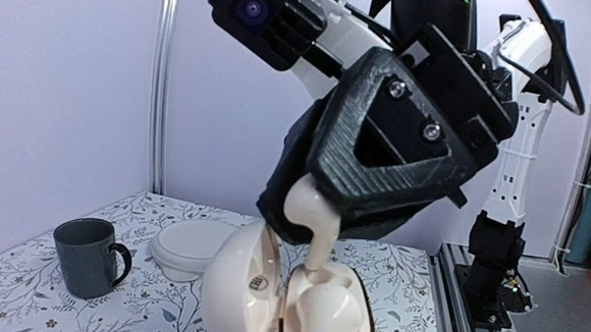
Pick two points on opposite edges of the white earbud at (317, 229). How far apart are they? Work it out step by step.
Actual span ≈ 2.1 cm
Opposite edges: (299, 181), (328, 256)
Span in the image = √((328 - 299)² + (256 - 181)²) = 80 px
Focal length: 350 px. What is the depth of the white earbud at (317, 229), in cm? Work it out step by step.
Distance = focal length × actual span / span in the image = 350 × 2.1 / 80 = 9.2 cm
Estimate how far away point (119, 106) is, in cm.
68.5
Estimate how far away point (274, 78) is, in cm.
74.2
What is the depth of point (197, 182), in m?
0.848
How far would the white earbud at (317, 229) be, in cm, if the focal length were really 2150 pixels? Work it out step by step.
Distance = focal length × actual span / span in the image = 2150 × 2.1 / 80 = 56.4 cm
